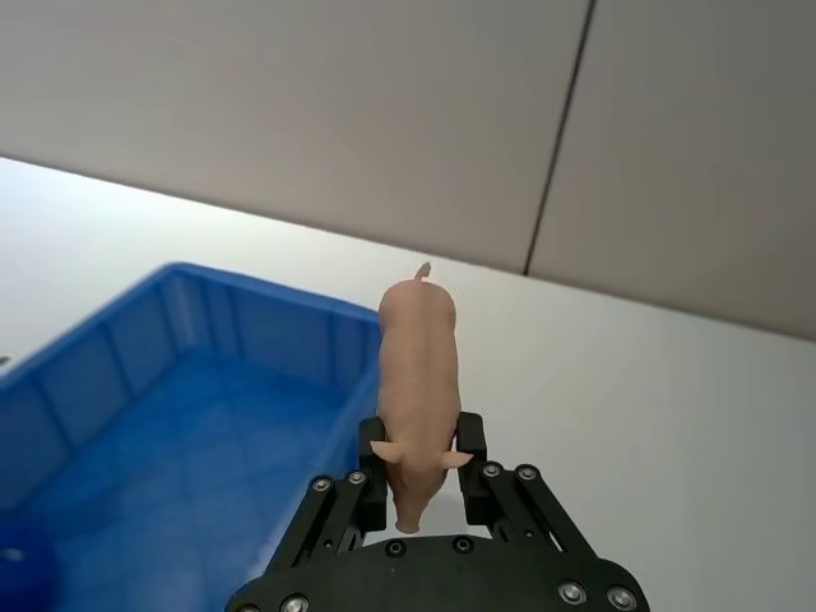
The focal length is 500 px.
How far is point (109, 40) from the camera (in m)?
0.515
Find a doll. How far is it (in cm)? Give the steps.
Position in the image: (418, 369)
Edges: (404, 280), (426, 506)
Apparent size = √((426 − 404)² + (506 − 280)²) = 227 px
Physical size ≈ 7.7 cm
Depth = focal length × physical size ÷ apparent size = 500 × 7.7 ÷ 227 = 17.0 cm
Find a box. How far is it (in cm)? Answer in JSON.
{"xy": [191, 422], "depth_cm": 32.2}
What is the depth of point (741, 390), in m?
0.393
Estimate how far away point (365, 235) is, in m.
0.547
